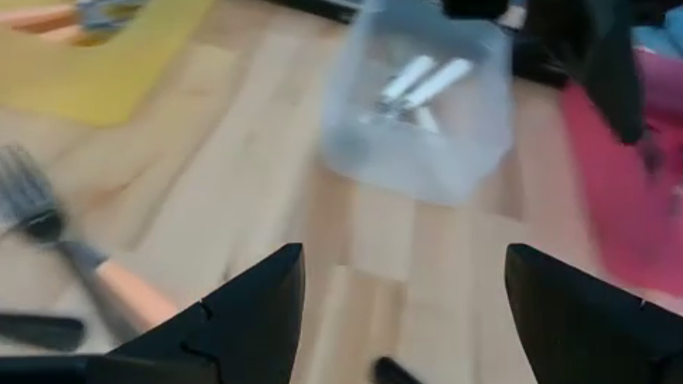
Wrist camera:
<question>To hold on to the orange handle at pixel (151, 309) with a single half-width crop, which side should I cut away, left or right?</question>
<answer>right</answer>
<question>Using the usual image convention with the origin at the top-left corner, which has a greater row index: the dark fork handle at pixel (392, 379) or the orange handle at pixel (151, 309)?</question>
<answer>the dark fork handle</answer>
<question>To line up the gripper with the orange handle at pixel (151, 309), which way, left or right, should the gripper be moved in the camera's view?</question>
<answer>left</answer>
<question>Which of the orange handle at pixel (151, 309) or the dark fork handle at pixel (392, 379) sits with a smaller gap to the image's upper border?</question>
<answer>the orange handle</answer>
